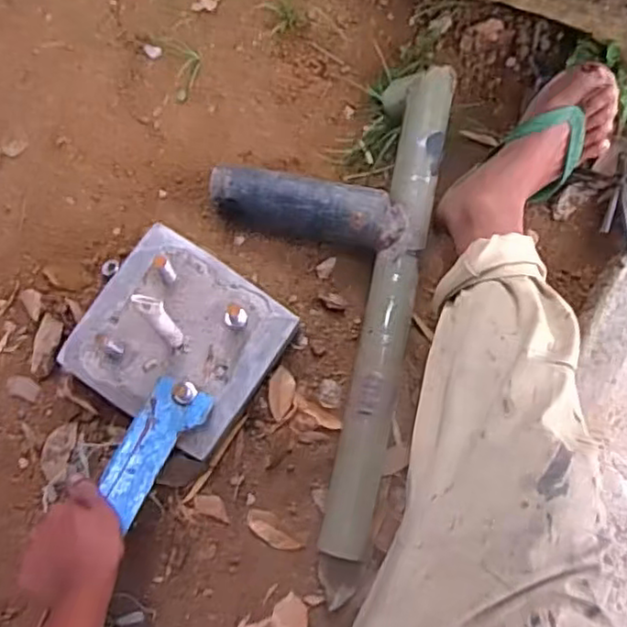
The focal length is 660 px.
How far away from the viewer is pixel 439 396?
0.631 meters

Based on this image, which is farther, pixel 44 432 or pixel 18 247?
pixel 18 247

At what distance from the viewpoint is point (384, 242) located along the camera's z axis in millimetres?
795

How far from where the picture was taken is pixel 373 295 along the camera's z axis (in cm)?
80.4

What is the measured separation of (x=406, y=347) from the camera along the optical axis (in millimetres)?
816

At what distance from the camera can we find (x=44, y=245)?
2.928 ft

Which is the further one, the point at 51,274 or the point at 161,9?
the point at 161,9

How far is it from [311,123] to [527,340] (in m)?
0.484

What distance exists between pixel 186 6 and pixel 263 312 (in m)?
0.525

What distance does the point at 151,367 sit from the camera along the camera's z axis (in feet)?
2.473

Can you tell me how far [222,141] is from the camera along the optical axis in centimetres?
93.4

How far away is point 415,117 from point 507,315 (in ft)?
1.059

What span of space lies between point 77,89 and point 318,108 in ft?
1.163

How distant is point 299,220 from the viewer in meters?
0.813

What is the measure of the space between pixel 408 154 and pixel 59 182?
0.474 meters

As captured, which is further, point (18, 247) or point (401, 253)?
point (18, 247)

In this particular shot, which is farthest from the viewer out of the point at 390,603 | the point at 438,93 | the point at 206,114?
the point at 206,114

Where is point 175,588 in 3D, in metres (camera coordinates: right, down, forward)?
(-0.157, 0.312, 0.751)

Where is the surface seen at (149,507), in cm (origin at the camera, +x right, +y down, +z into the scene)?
(-19.0, 22.6, 77.0)

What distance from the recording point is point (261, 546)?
0.775 metres

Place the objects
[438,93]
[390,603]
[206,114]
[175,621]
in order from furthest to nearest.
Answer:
[206,114]
[438,93]
[175,621]
[390,603]

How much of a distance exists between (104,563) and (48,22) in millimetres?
818

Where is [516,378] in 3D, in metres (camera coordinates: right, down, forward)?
(0.176, 0.056, 0.572)
